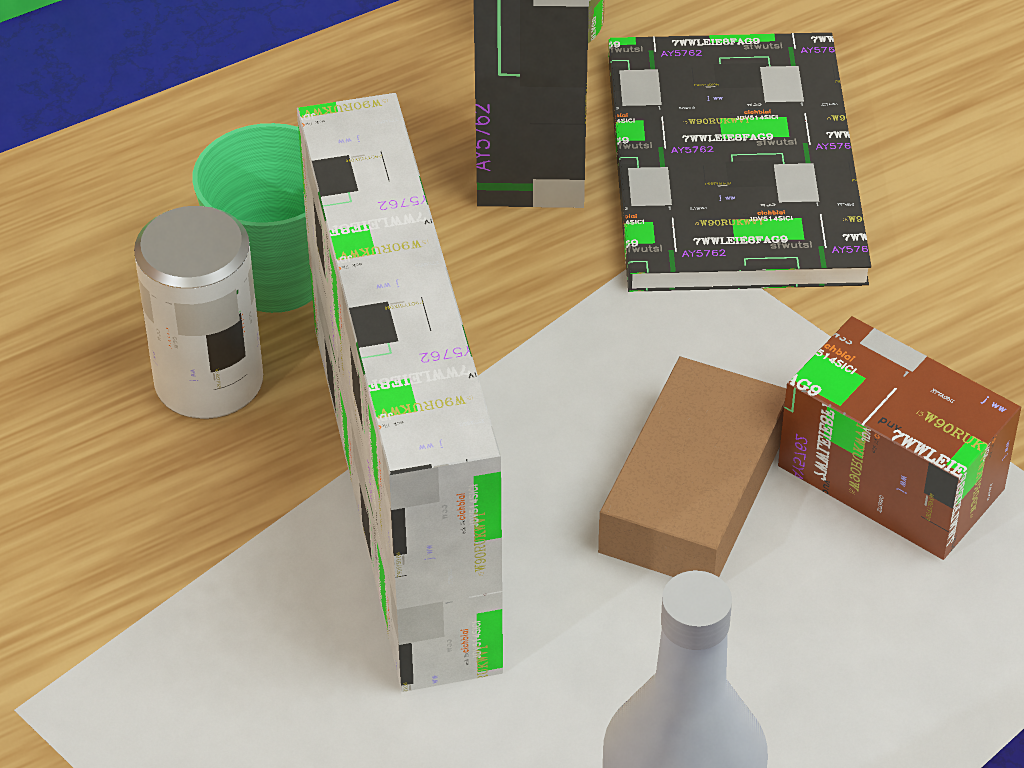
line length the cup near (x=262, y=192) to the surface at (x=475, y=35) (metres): 0.17
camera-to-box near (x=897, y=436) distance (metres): 1.53
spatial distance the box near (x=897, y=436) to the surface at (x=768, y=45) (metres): 0.40
